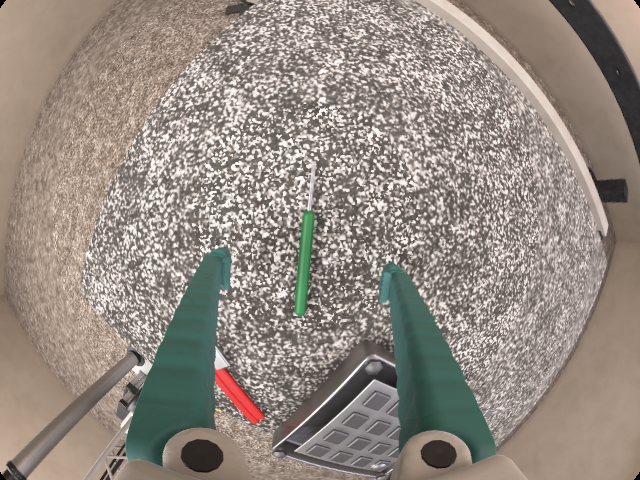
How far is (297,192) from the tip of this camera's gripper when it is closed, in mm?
123

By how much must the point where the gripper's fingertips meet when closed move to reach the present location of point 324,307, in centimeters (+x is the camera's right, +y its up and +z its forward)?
(2.5, -6.3, 6.5)

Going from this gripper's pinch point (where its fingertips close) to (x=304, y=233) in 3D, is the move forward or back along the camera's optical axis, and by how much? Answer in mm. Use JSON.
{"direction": "forward", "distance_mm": 35}

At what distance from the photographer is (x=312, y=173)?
13.32 inches

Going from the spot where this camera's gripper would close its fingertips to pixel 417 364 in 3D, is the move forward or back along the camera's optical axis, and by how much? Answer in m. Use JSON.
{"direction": "back", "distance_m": 0.214}

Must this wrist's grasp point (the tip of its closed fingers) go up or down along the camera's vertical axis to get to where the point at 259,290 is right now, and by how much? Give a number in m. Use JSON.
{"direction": "down", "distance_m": 0.035}

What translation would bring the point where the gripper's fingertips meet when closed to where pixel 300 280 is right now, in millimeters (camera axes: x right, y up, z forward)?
(-11, -16, 41)

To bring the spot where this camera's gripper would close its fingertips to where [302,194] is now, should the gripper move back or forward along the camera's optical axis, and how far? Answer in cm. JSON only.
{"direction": "forward", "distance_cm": 4.7}

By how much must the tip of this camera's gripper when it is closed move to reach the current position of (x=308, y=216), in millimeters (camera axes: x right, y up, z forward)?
(1, 76, 32)

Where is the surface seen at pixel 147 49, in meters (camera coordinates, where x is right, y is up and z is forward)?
(-1.191, 1.315, 0.951)

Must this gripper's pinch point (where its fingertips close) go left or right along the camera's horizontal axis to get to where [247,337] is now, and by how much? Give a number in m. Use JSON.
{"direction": "left", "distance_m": 0.103}

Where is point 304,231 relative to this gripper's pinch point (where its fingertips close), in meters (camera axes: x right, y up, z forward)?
(-0.004, 0.055, 0.035)

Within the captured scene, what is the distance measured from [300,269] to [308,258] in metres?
0.020

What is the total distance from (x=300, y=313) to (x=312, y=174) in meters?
0.207

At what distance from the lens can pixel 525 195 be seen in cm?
37.2

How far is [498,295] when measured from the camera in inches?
15.27

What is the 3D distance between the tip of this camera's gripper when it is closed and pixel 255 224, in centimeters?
11.3

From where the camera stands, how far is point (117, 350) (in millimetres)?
1135

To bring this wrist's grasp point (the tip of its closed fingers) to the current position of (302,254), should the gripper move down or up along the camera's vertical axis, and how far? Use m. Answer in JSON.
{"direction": "up", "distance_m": 0.022}
